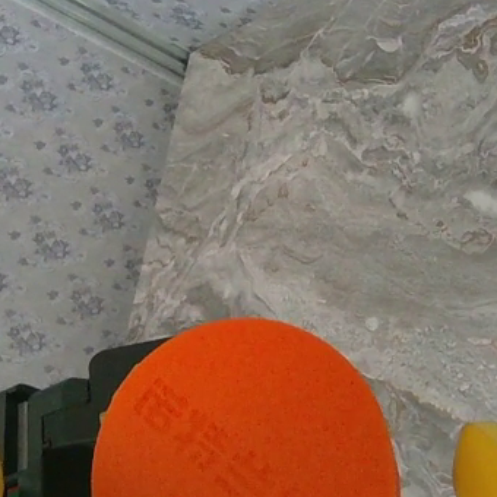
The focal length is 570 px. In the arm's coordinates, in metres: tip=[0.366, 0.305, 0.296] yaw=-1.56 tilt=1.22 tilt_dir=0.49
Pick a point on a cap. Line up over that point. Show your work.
Cap: at (246, 450)
Where the gripper would land: (227, 455)
Error right in the picture ≈ 0.008 m
Error up in the picture ≈ -0.001 m
Picture right, in the arm's axes = (cos(yaw), sin(yaw)) = (cos(-1.56), sin(-1.56)) = (0.011, -1.000)
Picture up, in the arm's axes = (-sin(yaw), cos(yaw)) = (1.000, 0.011)
Move = error right × picture right + error up × picture up = 0.008 × (0.011, -1.000) + (-0.001) × (1.000, 0.011) = (-0.001, -0.008) m
Target = tip + move = (0.366, 0.305) + (-0.001, -0.008) = (0.365, 0.297) m
Length of the move = √((-0.001)² + (-0.008)²) = 0.008 m
Lined up before moving (within 0.02 m)? 0.008 < 0.02, so yes
